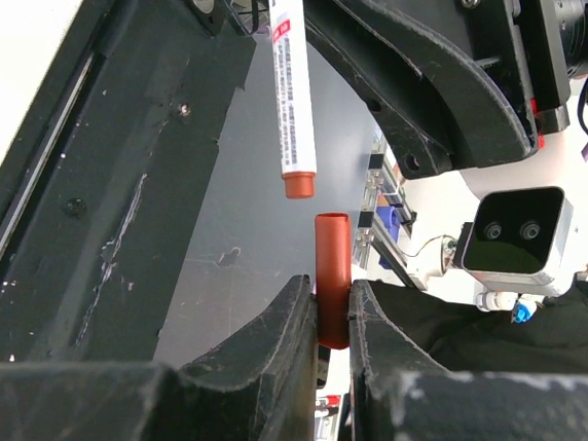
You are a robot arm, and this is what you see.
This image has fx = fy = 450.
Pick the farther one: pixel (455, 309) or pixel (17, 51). Pixel (455, 309)
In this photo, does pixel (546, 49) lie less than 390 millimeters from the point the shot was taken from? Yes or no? Yes
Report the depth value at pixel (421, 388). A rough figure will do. 31 millimeters
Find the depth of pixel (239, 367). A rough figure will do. 76 millimeters
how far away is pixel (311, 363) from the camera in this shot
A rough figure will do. 124 millimeters
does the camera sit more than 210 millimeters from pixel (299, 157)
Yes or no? No
